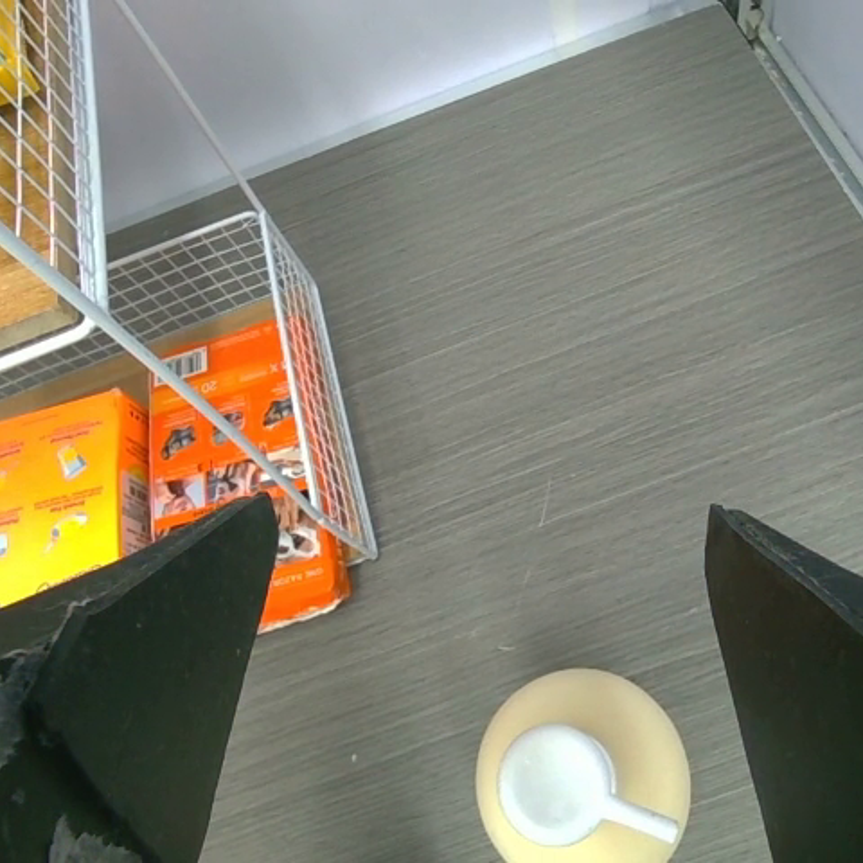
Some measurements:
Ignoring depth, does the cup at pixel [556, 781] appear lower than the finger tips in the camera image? yes
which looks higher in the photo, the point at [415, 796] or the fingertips the fingertips
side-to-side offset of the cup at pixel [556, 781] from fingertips right: 1.8 centimeters
